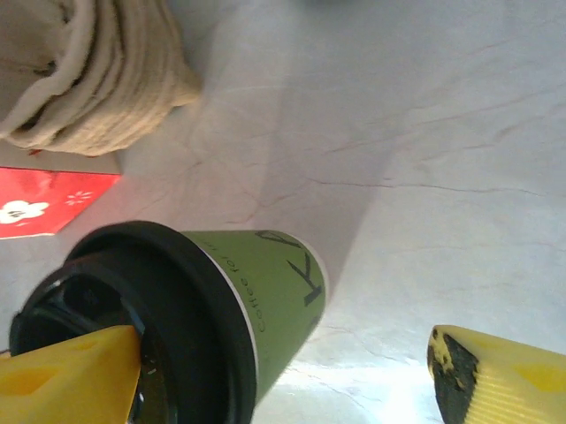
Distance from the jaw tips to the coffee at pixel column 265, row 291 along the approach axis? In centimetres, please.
2.6 centimeters
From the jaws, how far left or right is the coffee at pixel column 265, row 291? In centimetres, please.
left: 0.6 centimeters
